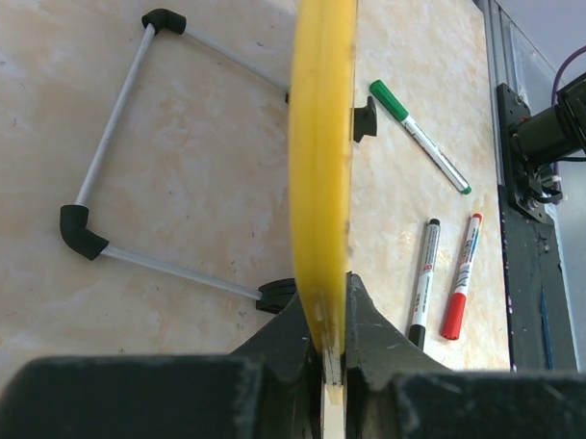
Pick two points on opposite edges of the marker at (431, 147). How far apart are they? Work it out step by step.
Real span ~ 14.2 cm
Opposite edges: (373, 83), (470, 191)
Span in the image = sqrt((470 - 373)**2 + (191 - 83)**2) = 145 px
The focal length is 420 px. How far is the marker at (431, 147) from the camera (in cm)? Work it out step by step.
Distance = focal length * real span / span in the image = 420 * 14.2 / 145 = 41.1 cm
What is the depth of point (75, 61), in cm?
21.0
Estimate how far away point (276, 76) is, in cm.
29.2
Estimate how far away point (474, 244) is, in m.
0.381
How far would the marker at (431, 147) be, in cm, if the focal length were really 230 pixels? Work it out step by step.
Distance = focal length * real span / span in the image = 230 * 14.2 / 145 = 22.5 cm
